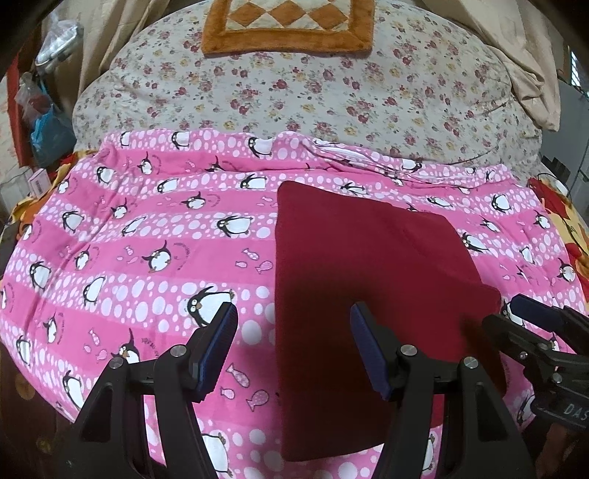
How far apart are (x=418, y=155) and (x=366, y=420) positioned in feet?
1.599

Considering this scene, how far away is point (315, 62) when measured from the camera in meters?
0.384

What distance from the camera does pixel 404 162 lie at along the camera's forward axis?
1.373ft

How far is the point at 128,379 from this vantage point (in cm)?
5.5

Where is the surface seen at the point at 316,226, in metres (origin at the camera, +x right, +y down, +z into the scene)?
(0.021, -0.020, 0.220)

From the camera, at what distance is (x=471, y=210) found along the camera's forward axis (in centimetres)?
36.9

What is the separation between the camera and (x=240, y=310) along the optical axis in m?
0.214

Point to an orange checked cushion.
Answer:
[290, 26]

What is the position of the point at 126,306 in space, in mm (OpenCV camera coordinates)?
(-197, 70, 207)

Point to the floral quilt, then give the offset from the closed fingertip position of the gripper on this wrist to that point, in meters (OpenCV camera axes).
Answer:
[331,85], offset (0.084, -0.400, 0.282)

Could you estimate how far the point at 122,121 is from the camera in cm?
41.9

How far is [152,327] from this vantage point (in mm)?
195

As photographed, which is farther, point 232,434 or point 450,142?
point 450,142

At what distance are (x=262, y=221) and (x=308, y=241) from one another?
13.4 centimetres

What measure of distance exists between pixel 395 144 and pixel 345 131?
0.376 feet

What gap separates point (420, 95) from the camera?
0.401 metres

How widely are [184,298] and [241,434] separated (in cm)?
15.1

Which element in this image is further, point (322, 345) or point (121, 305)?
point (121, 305)

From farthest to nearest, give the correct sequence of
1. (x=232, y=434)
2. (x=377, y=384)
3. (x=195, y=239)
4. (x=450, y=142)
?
(x=450, y=142) → (x=195, y=239) → (x=232, y=434) → (x=377, y=384)
